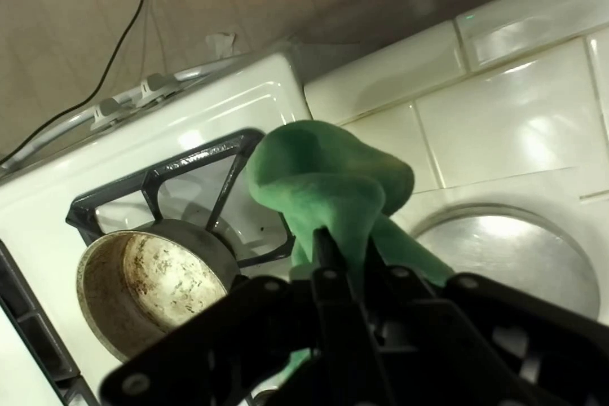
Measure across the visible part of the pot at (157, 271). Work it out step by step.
Physical span: about 15.4 cm
Opposite edges: (85, 318), (211, 233)
Span in the image = sqrt((211 - 85)^2 + (318 - 233)^2) = 152 px
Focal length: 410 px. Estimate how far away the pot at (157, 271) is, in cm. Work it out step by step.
Distance = focal length * physical span / span in the image = 410 * 15.4 / 152 = 41.5 cm
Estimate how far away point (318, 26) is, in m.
1.25
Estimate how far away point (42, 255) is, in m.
0.54
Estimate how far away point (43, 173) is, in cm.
47.8
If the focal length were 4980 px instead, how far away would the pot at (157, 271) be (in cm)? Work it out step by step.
Distance = focal length * physical span / span in the image = 4980 * 15.4 / 152 = 504.6 cm
